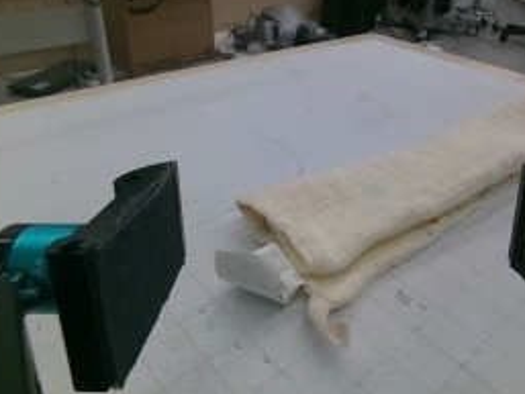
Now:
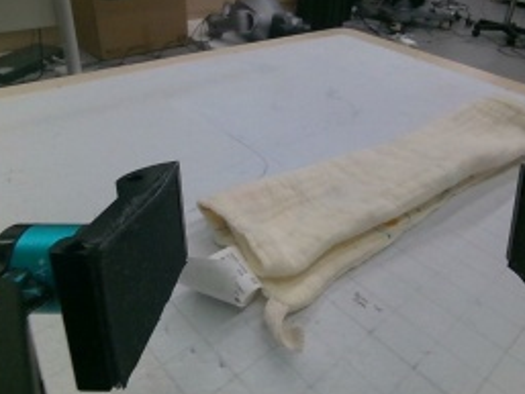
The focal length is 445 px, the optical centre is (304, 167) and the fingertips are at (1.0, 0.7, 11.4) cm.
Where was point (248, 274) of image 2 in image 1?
[290, 271]
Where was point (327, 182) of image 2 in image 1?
[365, 181]
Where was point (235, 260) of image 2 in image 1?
[277, 257]
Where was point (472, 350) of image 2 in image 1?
[523, 349]
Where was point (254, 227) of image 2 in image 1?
[294, 224]
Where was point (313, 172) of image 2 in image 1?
[350, 171]
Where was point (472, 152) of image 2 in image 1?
[512, 150]
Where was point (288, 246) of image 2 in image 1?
[329, 243]
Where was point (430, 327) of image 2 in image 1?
[477, 326]
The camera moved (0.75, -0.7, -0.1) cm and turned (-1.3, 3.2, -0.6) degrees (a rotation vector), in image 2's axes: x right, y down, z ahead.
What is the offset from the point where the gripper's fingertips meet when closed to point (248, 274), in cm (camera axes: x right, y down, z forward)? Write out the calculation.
Same point in image 1: (290, 271)
Lens distortion: small
With the camera's turn undone = (290, 271) rotated by (1.3, -3.2, 0.6) degrees = (264, 260)
Disparity in x = 264 − 248 = 16 px
Pixels from centre = 264 − 304 = -40 px
Depth = (focal length × move right − pixels from centre × move ahead) ÷ disparity = (445 × 0.75 − (-40) × (-0.1)) ÷ 16 = (333.75 − 4) ÷ 16 = 329.75 ÷ 16 = 20.6 cm
Right of the camera = (x − centre x) × depth ÷ focal length = (248 − 304) × 20.6 ÷ 445 = -2.6 cm
Down from the camera = (y − centre y) × depth ÷ focal length = (274 − 167) × 20.6 ÷ 445 = 5.0 cm
From the fingertips = (right, down, depth) − fingertips = (-2.6, 5.0, 20.6) − (1.0, 0.7, 11.4) = (-3.6, 4.3, 9.2) cm
Between the fingers? no
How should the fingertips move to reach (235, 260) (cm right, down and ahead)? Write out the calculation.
Same point in image 1: (277, 257)
Lens distortion: small
With the camera's turn undone = (277, 257) rotated by (1.3, -3.2, 0.6) degrees = (251, 247)
Disparity in x = 251 − 235 = 16 px
Pixels from centre = 251 − 304 = -53 px
Depth = (focal length × move right − pixels from centre × move ahead) ÷ disparity = (445 × 0.75 − (-53) × (-0.1)) ÷ 16 = (333.75 − 5.3) ÷ 16 = 328.45 ÷ 16 = 20.5 cm
Right of the camera = (x − centre x) × depth ÷ focal length = (235 − 304) × 20.5 ÷ 445 = -3.2 cm
Down from the camera = (y − centre y) × depth ÷ focal length = (260 − 167) × 20.5 ÷ 445 = 4.3 cm
From the fingertips = (right, down, depth) − fingertips = (-3.2, 4.3, 20.5) − (1.0, 0.7, 11.4) = (-4.2, 3.6, 9.1) cm
Between the fingers? no
